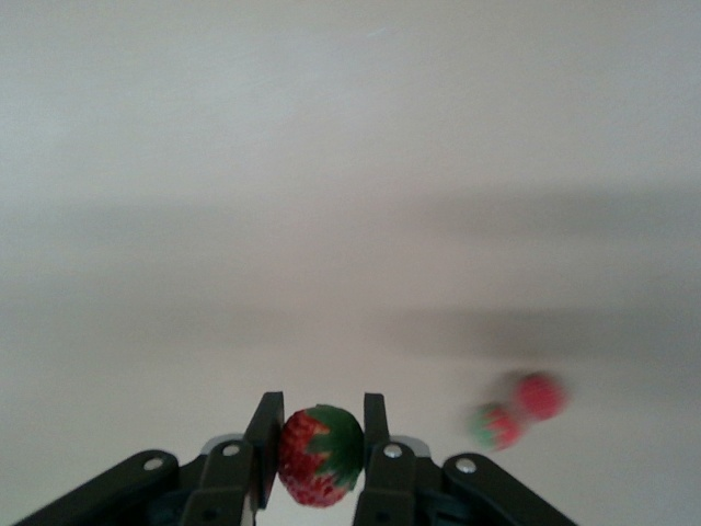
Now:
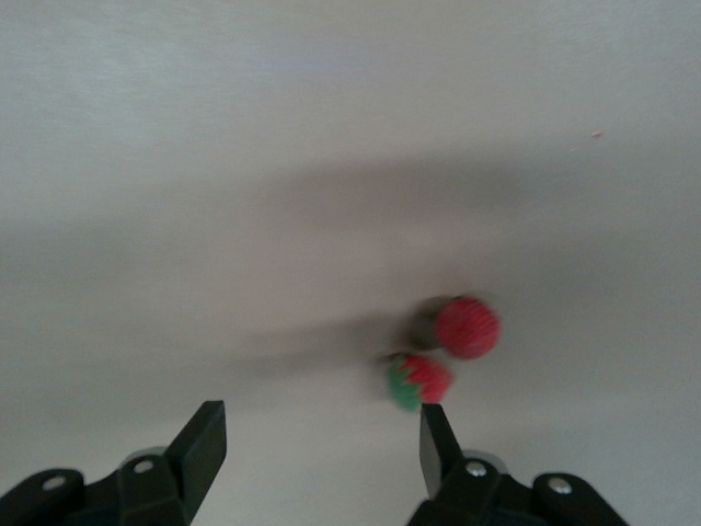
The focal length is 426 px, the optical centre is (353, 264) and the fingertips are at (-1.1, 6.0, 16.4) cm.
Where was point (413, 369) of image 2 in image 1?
[492, 420]
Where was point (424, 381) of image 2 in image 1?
[498, 431]
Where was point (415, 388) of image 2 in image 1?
[490, 434]
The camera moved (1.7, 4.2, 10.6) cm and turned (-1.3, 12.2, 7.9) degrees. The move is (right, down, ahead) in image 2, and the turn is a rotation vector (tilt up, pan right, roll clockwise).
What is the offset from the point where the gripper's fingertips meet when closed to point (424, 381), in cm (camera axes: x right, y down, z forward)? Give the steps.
Match in image 1: (498, 431)
Lens distortion: small, but the point shifts too little to triangulate reliably
Depth: about 21.6 cm
Right of the camera = (x - centre x) * depth / focal length = (424 - 353) * 21.6 / 426 = 3.6 cm
Down from the camera = (y - centre y) * depth / focal length = (381 - 264) * 21.6 / 426 = 5.9 cm
Offset = (right, down, depth) - fingertips = (3.6, 5.9, 21.6) - (-1.1, 6.0, 16.4) = (4.7, -0.1, 5.2) cm
Between the fingers? no
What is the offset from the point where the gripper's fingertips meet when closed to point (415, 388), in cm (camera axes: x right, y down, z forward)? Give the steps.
Match in image 1: (490, 434)
Lens distortion: small, but the point shifts too little to triangulate reliably
Depth: about 21.5 cm
Right of the camera = (x - centre x) * depth / focal length = (415 - 353) * 21.5 / 426 = 3.1 cm
Down from the camera = (y - centre y) * depth / focal length = (388 - 264) * 21.5 / 426 = 6.3 cm
Offset = (right, down, depth) - fingertips = (3.1, 6.3, 21.5) - (-1.1, 6.0, 16.4) = (4.2, 0.3, 5.1) cm
Between the fingers? no
